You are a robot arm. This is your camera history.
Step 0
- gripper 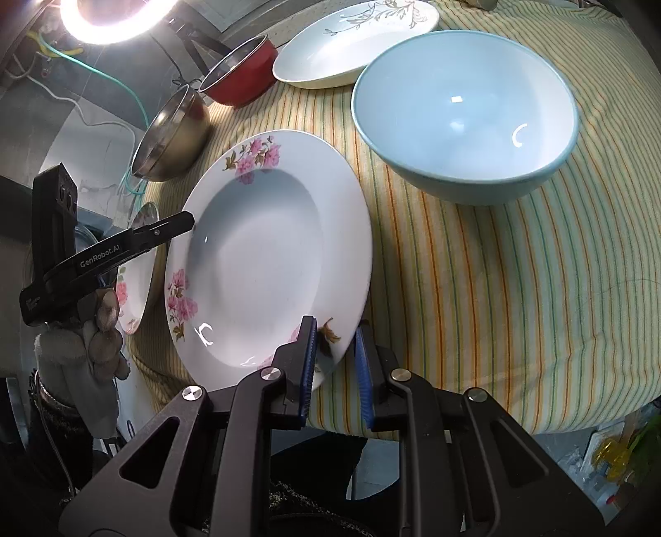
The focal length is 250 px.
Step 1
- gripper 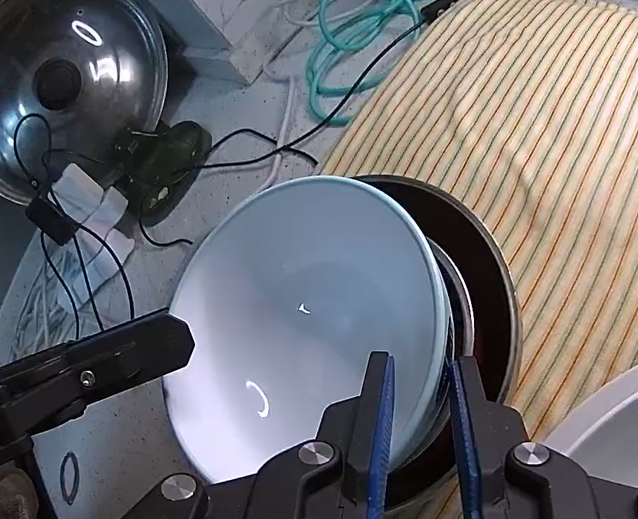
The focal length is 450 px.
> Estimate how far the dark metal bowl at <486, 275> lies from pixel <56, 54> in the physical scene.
The distance is about 54.3cm.
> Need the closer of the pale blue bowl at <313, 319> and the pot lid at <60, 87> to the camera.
Pretty sure it's the pale blue bowl.
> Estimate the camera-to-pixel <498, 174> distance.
About 23.3cm from the camera.
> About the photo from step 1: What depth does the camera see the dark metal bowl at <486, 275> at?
It's roughly 13.8cm from the lens.
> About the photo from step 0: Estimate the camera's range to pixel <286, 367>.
The camera is 8.5cm from pixel <286, 367>.
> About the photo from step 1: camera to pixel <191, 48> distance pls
Its depth is about 53.6cm.
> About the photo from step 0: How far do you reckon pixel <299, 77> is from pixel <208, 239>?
approx 17.9cm
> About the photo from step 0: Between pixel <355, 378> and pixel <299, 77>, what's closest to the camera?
Going with pixel <355, 378>.
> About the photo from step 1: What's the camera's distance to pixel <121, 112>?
Depth: 51.8cm.
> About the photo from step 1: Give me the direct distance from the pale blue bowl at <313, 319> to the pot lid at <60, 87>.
Around 46.5cm, point to point.
